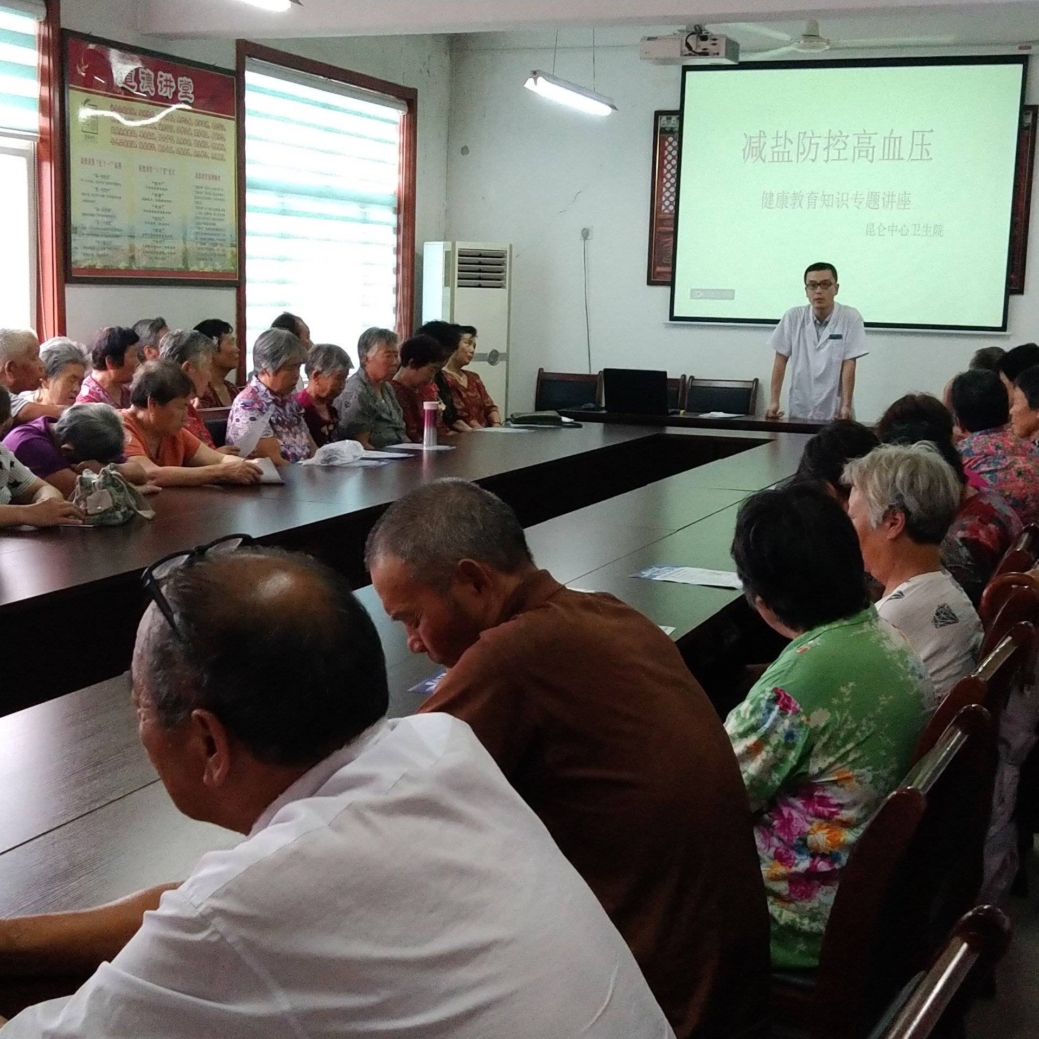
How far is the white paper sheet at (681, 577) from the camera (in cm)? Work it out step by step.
Edge pixels: (633, 574), (742, 587)
Actual size: about 26.2 cm
Size in the image = sqrt((742 - 633)^2 + (587 - 574)^2) = 110 px
Focal length: about 1490 px
Distance from the camera = focal length * actual size / size in the image = 1490 * 26.2 / 110 = 354.9 cm
